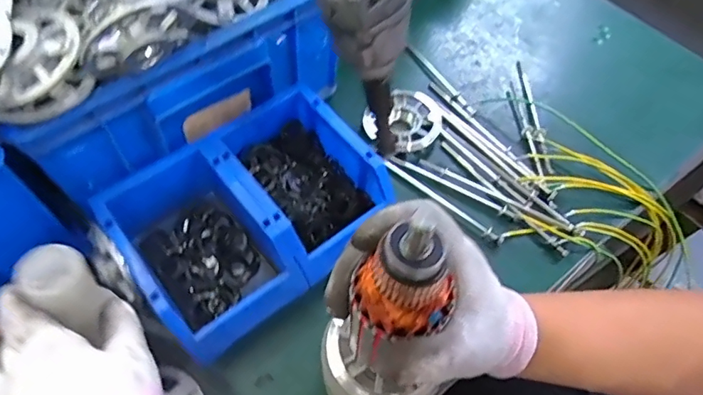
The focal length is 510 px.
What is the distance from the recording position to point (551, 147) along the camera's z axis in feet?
1.699

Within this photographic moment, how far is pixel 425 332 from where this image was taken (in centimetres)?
24.3

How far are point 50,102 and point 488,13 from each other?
1.652ft

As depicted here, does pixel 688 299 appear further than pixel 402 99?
No

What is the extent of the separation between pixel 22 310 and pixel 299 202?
23.0 centimetres

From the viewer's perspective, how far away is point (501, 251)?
0.470m

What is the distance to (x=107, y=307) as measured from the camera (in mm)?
329

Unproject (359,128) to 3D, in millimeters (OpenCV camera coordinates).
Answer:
(9, -72, 529)

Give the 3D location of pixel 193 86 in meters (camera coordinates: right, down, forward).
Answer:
(-0.128, -0.090, 0.409)

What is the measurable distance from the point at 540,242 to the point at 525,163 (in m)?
0.084

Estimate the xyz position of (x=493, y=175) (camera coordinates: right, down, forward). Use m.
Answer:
(0.141, -0.022, 0.500)

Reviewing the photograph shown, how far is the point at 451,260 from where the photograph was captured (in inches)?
10.23

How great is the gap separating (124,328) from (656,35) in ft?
2.172

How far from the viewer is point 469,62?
589mm

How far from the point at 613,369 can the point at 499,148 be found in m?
0.263

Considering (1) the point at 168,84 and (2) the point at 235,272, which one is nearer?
(1) the point at 168,84

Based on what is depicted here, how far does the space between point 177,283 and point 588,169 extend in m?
0.406

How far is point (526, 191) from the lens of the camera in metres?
0.490

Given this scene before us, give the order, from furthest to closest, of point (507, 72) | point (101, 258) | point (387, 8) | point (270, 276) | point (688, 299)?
point (507, 72)
point (270, 276)
point (101, 258)
point (688, 299)
point (387, 8)

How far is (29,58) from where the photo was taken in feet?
1.075

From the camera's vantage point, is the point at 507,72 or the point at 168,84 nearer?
the point at 168,84

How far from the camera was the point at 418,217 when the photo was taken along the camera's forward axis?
0.852 feet

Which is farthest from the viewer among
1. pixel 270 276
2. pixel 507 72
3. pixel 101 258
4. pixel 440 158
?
pixel 507 72
